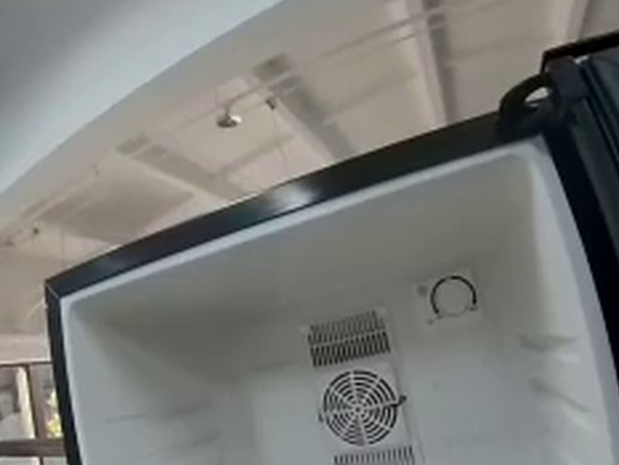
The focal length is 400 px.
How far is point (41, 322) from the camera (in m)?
4.342
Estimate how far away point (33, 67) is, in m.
1.719
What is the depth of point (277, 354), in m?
0.462
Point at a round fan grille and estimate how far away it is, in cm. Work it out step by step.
Position in the image: (359, 405)
Edge pixels: (322, 407), (397, 407)
Span in the image = 397 - 322 = 75 px
Actual span: about 7.9 cm
Depth = focal length * actual span / span in the image = 400 * 7.9 / 75 = 42.1 cm
